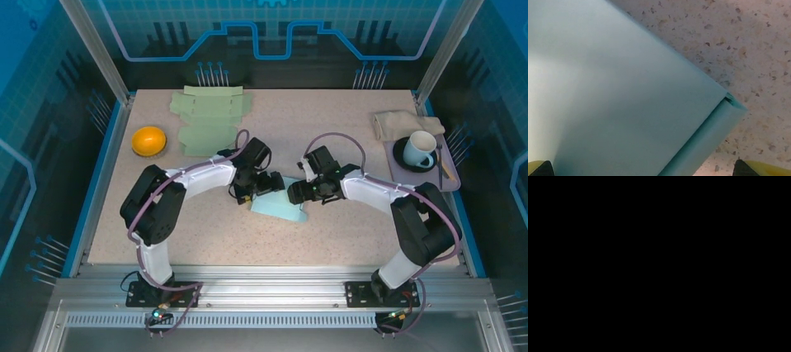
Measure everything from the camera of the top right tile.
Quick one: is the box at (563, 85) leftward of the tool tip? yep
